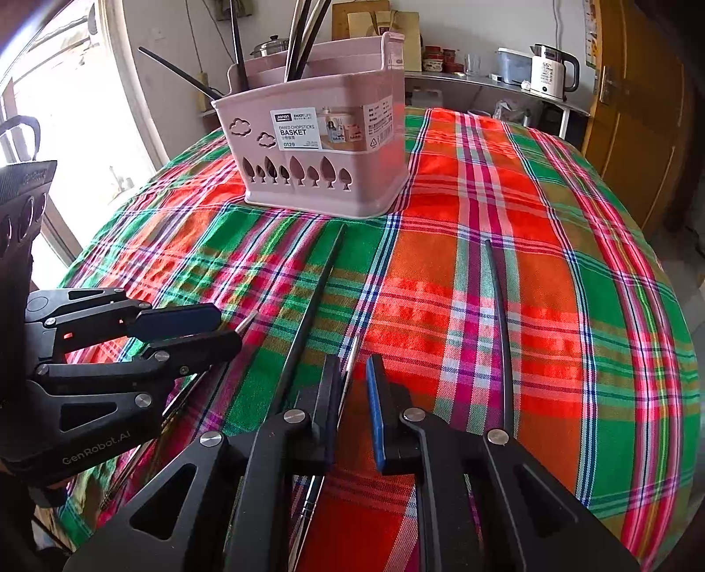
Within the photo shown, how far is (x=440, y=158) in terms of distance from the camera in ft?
0.834

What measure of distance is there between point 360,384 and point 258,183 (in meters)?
0.194

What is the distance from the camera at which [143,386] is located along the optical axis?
3.12 inches

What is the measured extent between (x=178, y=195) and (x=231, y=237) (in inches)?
6.59

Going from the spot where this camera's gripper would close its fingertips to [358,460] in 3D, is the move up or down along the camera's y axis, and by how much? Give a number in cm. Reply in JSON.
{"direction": "down", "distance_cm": 3.4}

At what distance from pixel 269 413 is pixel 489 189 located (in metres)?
0.242

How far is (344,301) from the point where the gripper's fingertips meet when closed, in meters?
0.042

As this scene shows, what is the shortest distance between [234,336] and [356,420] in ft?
0.244

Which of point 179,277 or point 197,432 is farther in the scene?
point 179,277

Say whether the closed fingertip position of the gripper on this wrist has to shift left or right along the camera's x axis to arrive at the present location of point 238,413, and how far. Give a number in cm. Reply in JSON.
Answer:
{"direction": "left", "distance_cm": 5.8}

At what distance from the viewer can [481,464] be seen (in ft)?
0.198

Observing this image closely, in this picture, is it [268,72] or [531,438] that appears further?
[268,72]

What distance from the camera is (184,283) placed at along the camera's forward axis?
0.597 ft

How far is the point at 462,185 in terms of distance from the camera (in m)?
0.216

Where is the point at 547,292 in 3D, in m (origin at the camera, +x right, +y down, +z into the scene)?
(0.123, -0.002, 0.136)

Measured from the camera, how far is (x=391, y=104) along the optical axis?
0.153 metres

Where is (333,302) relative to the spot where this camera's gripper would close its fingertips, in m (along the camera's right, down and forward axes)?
(-0.010, -0.032, 0.025)

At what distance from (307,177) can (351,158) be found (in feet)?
0.149

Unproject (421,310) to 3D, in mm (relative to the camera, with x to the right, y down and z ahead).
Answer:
(39, 8, 143)

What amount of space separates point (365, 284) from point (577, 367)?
0.136 m

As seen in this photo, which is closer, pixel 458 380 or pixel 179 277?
pixel 458 380

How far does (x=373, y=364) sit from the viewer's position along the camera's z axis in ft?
0.359

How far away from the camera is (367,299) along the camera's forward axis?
153 mm

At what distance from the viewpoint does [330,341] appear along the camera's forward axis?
0.140 m

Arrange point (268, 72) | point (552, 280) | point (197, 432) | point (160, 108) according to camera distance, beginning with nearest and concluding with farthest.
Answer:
point (197, 432)
point (552, 280)
point (268, 72)
point (160, 108)

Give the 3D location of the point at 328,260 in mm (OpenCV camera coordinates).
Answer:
(-14, -22, 171)

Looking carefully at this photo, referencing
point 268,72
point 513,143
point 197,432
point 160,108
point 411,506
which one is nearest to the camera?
point 411,506
